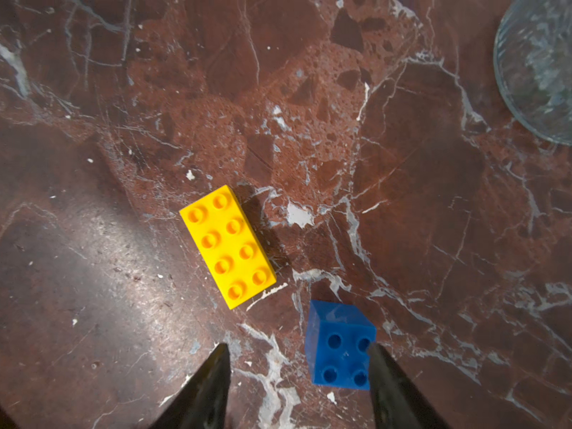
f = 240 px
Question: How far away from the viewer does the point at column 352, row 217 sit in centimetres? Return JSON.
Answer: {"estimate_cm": 17.0}

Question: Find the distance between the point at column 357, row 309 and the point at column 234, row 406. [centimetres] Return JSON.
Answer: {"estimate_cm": 10.2}

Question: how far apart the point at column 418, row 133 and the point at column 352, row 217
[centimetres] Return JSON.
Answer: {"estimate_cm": 7.7}

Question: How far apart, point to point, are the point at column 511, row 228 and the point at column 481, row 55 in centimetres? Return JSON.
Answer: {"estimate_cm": 12.5}

